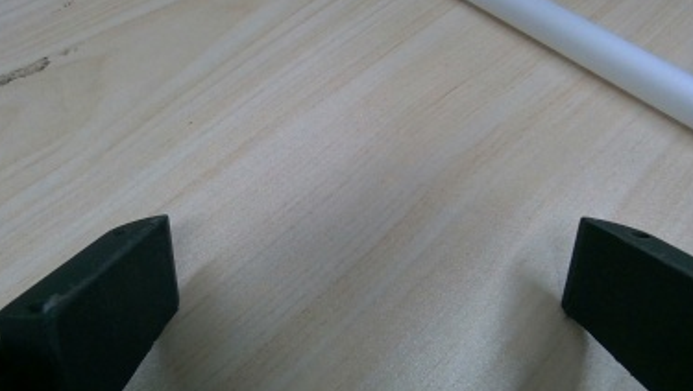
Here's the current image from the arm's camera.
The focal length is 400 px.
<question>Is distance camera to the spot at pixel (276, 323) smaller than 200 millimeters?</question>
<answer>Yep</answer>
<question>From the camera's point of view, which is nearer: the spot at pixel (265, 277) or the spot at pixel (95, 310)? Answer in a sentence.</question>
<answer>Comparing the spot at pixel (265, 277) and the spot at pixel (95, 310), the smaller distance from the camera belongs to the spot at pixel (95, 310).</answer>
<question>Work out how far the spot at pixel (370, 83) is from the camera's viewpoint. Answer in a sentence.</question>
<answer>The spot at pixel (370, 83) sits 129 millimeters from the camera.</answer>
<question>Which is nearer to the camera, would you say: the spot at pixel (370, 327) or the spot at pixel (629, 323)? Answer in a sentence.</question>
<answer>Of the two, the spot at pixel (370, 327) and the spot at pixel (629, 323), the one nearest the camera is the spot at pixel (629, 323).</answer>
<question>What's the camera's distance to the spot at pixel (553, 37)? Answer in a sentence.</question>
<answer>The distance between the lens and the spot at pixel (553, 37) is 137 millimeters.</answer>
